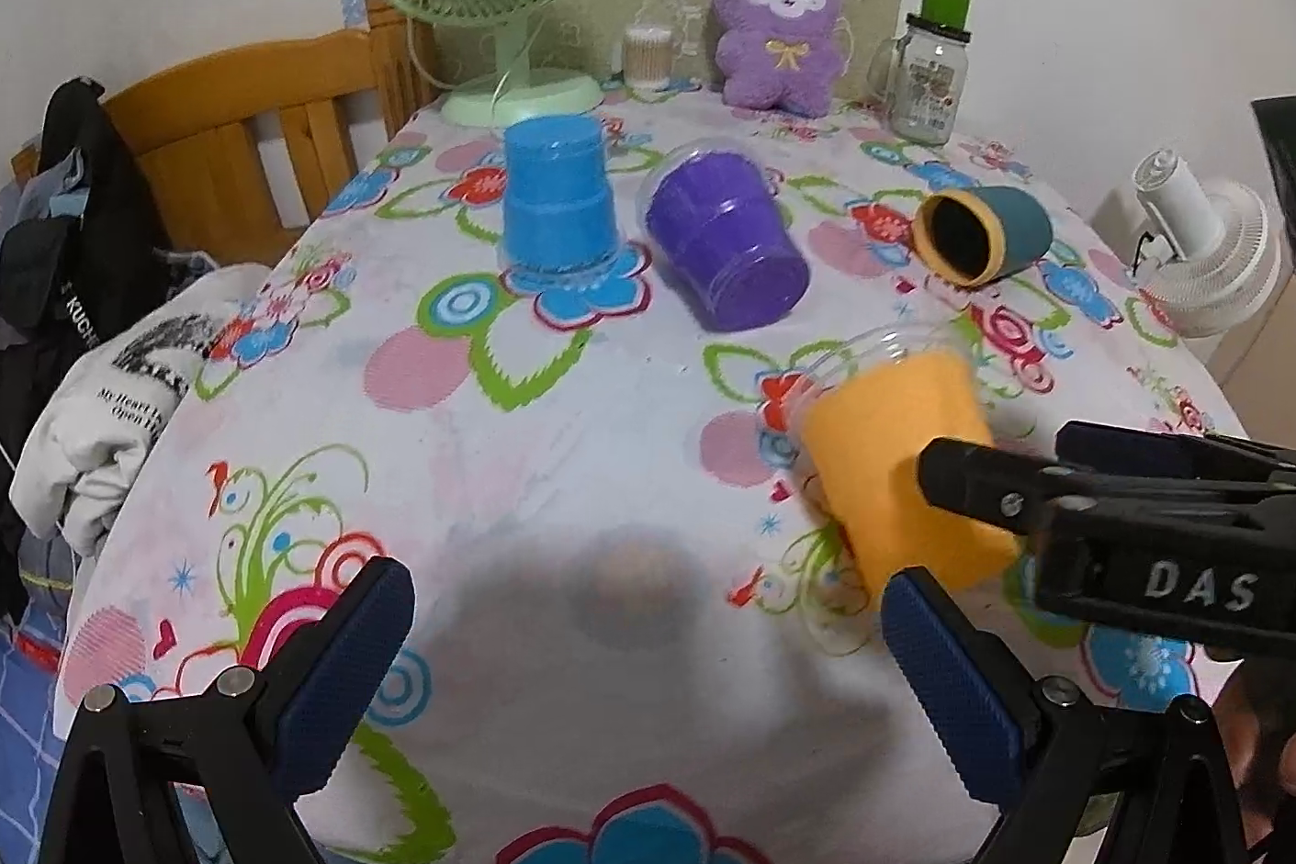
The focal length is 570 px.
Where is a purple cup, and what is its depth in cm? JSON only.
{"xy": [726, 242], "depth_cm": 24.8}
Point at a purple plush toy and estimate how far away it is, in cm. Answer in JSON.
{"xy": [782, 27], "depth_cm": 47.1}
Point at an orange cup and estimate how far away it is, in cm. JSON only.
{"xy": [901, 467], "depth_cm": 15.7}
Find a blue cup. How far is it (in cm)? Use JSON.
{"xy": [558, 198], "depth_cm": 27.3}
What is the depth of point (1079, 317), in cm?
30.7
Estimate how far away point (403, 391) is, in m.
0.246
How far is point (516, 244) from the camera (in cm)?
29.5
